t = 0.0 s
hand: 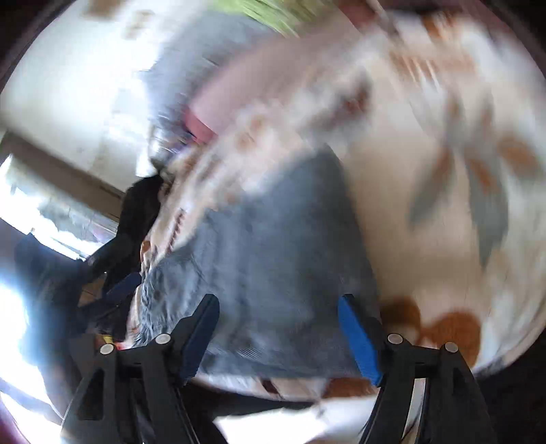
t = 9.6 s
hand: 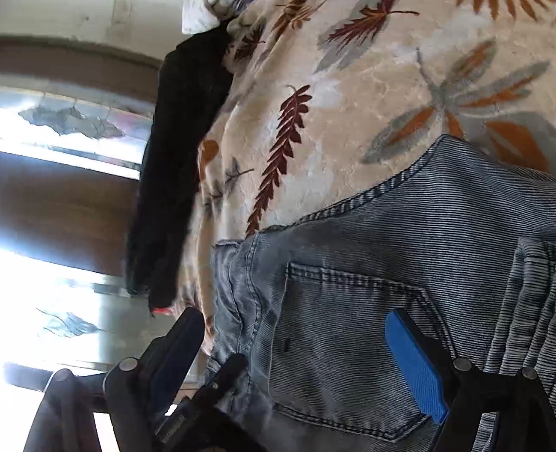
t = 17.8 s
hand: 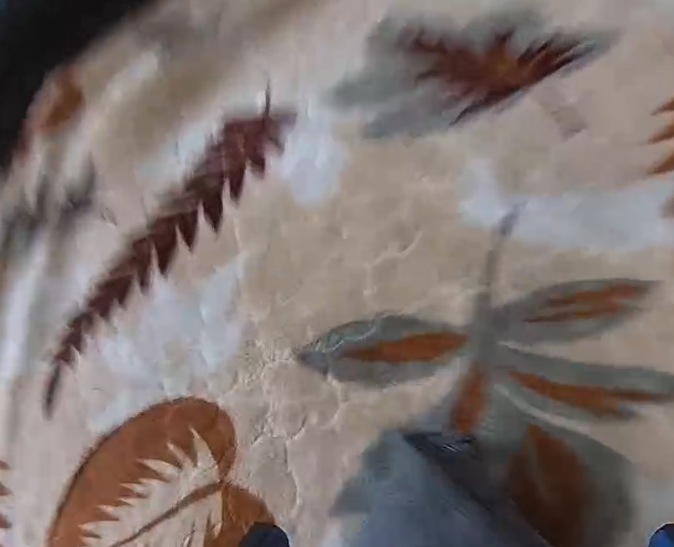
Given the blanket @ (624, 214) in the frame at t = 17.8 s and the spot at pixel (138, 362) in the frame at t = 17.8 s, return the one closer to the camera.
the blanket @ (624, 214) in the frame at t = 17.8 s
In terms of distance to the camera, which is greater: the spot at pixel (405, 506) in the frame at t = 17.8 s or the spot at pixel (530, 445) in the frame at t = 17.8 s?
the spot at pixel (530, 445) in the frame at t = 17.8 s
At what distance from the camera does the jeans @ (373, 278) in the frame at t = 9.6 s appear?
about 14.2 cm
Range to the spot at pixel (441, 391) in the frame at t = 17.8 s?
about 19.9 cm
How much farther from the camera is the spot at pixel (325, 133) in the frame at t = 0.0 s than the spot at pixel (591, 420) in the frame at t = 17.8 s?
5.8 cm
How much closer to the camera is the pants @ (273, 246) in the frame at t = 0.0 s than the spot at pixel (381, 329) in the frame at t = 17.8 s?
4.0 cm
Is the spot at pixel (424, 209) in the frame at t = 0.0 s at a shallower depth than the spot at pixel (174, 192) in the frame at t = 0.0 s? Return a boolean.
true
